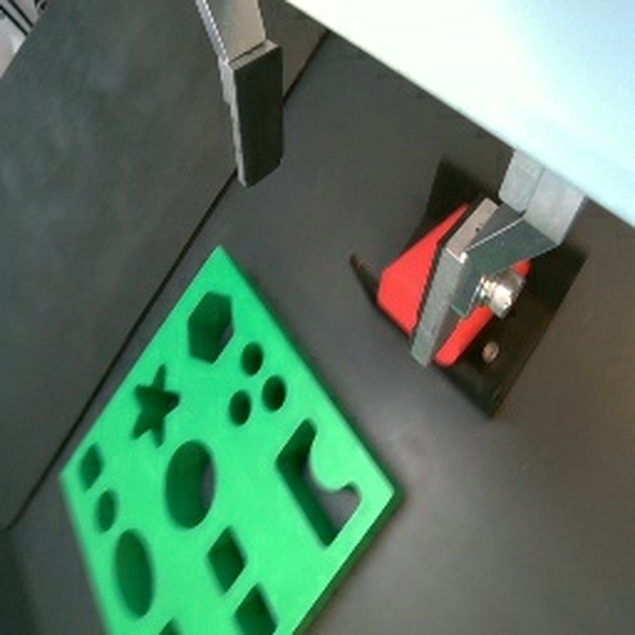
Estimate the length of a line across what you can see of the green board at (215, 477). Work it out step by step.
Real size ≈ 24.8 cm
Opposite edges: (112, 400), (343, 573)
Size in pixels = √((343 - 112)² + (573 - 400)²) = 289 px
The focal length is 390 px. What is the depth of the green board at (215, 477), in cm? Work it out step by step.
Depth = focal length × real size / size in pixels = 390 × 24.8 / 289 = 33.5 cm
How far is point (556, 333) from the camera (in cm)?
28.9
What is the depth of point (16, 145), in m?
0.383
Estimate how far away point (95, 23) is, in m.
0.382
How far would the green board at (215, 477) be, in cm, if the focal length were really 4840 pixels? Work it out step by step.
Depth = focal length × real size / size in pixels = 4840 × 24.8 / 289 = 415.3 cm
